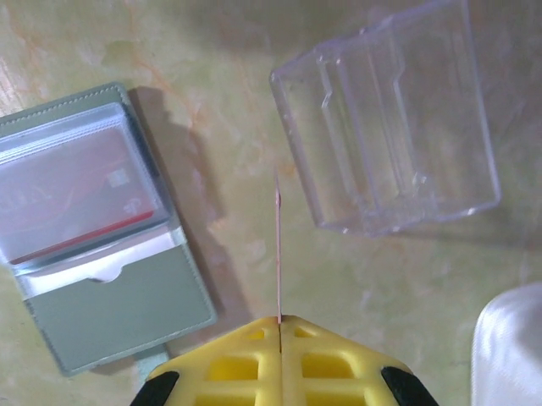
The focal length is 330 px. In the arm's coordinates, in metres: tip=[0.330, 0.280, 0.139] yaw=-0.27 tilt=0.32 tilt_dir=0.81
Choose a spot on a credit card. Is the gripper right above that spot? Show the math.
Credit card: pixel (278, 245)
Spot straight below the gripper: (247, 231)
Offset right in the image ≈ 0.020 m
Offset up in the image ≈ -0.011 m
Image right, in the arm's axes = (cos(yaw), sin(yaw)) = (cos(-0.27), sin(-0.27)) = (0.964, -0.267)
Image up, in the arm's axes = (-sin(yaw), cos(yaw)) = (0.267, 0.964)
Move = offset right * image right + offset up * image up = 0.020 * (0.964, -0.267) + (-0.011) * (0.267, 0.964) = (0.016, -0.016) m
New position = tip + move = (0.330, 0.280) + (0.016, -0.016) = (0.346, 0.264) m
Length of the move = sqrt(0.016^2 + (-0.016)^2) = 0.023 m
Lined up (within 0.02 m)? 0.023 >= 0.02, so no
